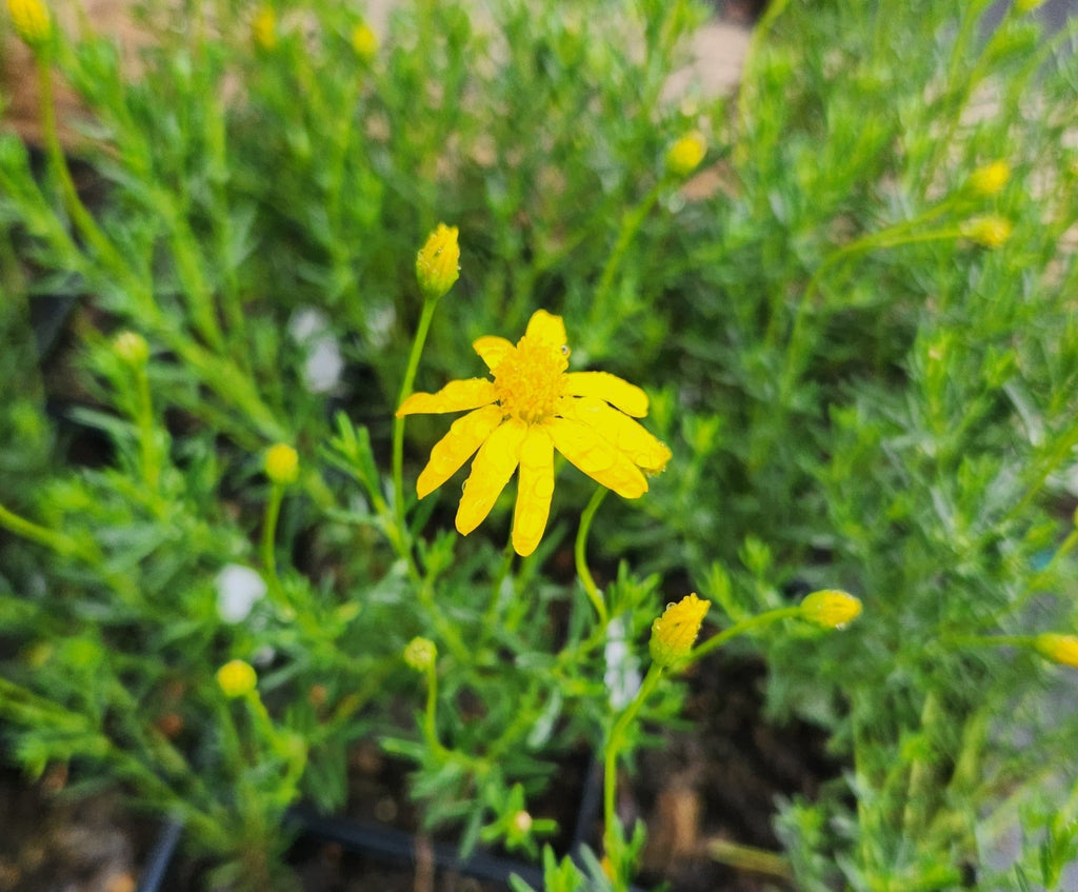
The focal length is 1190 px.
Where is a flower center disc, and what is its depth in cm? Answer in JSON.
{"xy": [531, 380], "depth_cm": 14.6}
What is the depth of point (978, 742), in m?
0.200
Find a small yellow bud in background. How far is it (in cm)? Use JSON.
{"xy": [439, 262], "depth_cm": 13.7}
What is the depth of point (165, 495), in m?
0.177
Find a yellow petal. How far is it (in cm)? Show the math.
Position in the image: (534, 490)
Edge pixels: (525, 556), (540, 425)
Apparent size = √((540 − 525)² + (556 − 425)²) = 132 px
Physical size ≈ 1.5 cm
Distance from the camera = focal length × physical size ÷ apparent size = 1190 × 1.5 ÷ 132 = 13.5 cm
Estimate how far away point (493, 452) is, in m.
0.142
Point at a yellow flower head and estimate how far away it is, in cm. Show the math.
Position in the image: (537, 429)
Edge pixels: (397, 415), (646, 413)
Apparent size = √((646 − 397)² + (415 − 413)²) = 249 px
Physical size ≈ 3.0 cm
Distance from the camera = focal length × physical size ÷ apparent size = 1190 × 3.0 ÷ 249 = 14.3 cm
